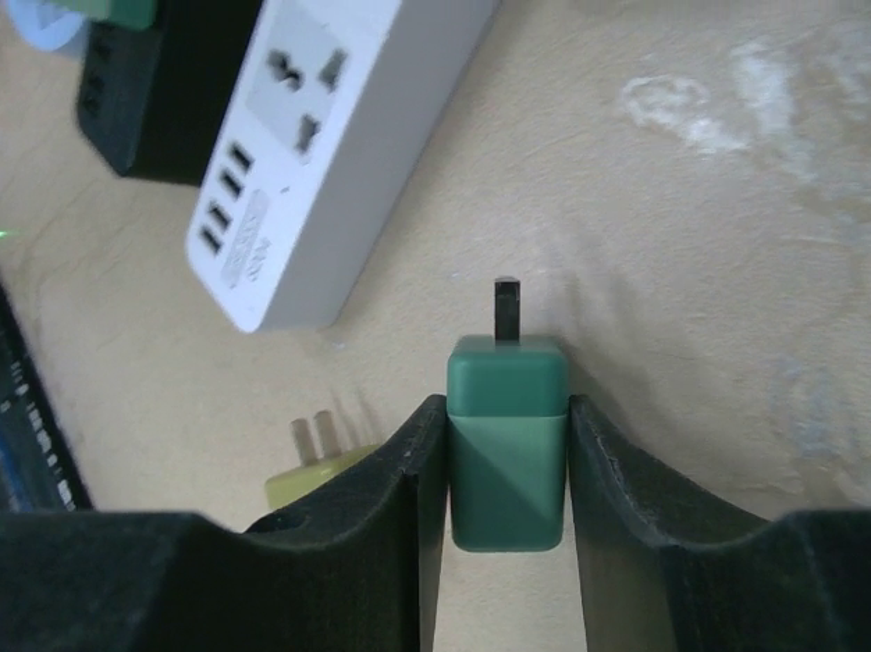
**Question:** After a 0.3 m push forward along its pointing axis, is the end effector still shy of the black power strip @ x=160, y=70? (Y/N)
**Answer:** N

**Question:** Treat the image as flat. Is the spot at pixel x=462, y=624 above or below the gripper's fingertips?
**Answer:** Below

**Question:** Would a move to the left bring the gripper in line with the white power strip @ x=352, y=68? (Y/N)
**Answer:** Y

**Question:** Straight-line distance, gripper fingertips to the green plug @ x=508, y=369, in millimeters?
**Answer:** About 20 mm

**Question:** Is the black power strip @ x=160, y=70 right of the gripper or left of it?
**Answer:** Left

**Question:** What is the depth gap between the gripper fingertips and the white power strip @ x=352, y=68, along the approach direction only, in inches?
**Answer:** About 2.8 in

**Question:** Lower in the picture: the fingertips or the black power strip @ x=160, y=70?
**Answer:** The fingertips

